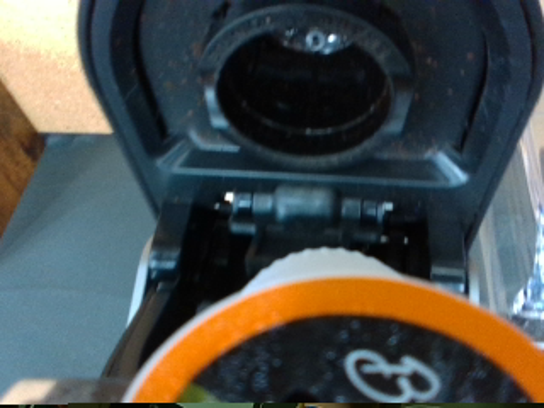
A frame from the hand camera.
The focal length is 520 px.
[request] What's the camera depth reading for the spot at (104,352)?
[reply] Roughly 446mm.
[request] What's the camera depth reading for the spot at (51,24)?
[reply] Roughly 478mm.
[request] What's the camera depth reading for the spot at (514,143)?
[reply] Roughly 144mm.
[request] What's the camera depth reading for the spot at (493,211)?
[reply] Roughly 243mm.
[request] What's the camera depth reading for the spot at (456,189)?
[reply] Roughly 165mm.
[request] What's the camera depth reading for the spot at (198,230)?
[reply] Roughly 194mm.
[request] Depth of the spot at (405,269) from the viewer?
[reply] Roughly 191mm.
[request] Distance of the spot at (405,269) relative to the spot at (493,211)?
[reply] Roughly 76mm.
